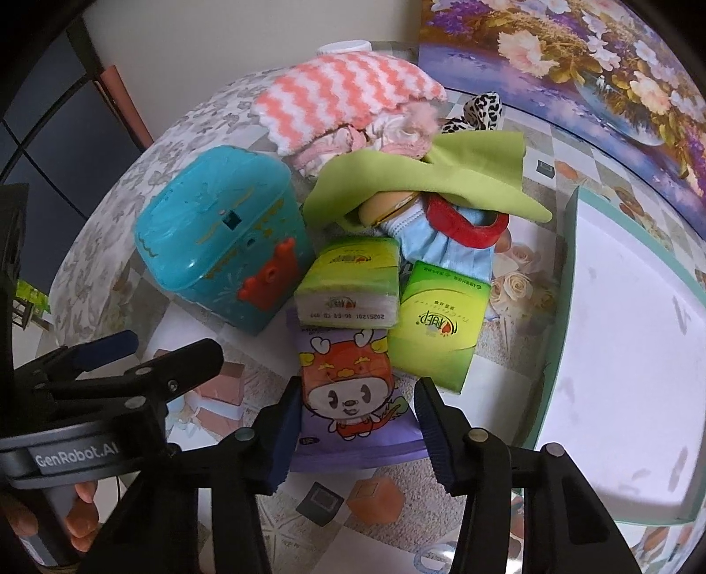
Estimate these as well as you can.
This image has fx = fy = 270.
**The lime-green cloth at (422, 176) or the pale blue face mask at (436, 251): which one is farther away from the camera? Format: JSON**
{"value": "pale blue face mask"}

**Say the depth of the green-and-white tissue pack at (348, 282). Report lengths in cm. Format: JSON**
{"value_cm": 11.8}

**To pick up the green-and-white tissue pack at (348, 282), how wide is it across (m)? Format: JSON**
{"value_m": 0.045}

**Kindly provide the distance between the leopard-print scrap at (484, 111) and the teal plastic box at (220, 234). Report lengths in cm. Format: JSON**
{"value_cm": 16.2}

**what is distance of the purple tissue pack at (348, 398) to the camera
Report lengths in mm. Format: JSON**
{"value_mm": 109}

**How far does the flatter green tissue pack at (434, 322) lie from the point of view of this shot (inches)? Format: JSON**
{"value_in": 5.3}

